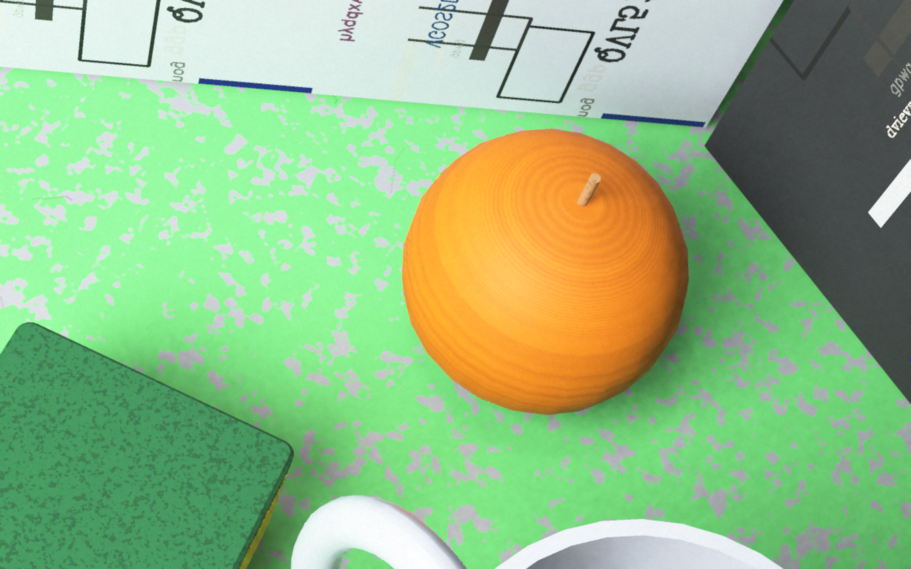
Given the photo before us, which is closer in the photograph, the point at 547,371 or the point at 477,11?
the point at 547,371

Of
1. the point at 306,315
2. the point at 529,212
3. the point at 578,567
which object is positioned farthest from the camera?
the point at 306,315

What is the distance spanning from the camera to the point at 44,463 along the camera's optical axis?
0.38 metres

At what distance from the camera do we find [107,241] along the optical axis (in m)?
0.46

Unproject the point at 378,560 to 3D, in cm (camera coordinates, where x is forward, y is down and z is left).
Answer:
(43.1, 6.5, 1.8)

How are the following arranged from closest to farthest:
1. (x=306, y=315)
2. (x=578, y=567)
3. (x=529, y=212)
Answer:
(x=578, y=567) → (x=529, y=212) → (x=306, y=315)

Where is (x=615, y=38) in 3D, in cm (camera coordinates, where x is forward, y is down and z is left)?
(47.9, -6.4, -4.2)

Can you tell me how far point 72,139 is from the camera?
469 millimetres

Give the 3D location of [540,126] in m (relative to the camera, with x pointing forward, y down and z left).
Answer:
(0.506, -0.044, -0.023)

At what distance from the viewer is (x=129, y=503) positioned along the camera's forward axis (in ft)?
1.25

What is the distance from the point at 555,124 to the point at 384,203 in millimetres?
58

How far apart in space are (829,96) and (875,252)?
0.04 metres

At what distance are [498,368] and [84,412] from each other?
0.308ft

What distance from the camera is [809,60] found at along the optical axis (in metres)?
0.46

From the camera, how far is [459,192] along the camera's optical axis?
42.4cm

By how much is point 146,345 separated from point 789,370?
16.8 cm

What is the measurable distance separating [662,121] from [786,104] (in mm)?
46

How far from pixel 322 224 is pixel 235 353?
0.04 m

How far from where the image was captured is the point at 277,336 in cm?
45.5

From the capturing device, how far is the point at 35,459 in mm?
382

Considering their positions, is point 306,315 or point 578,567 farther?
point 306,315

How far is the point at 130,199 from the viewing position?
0.46 metres
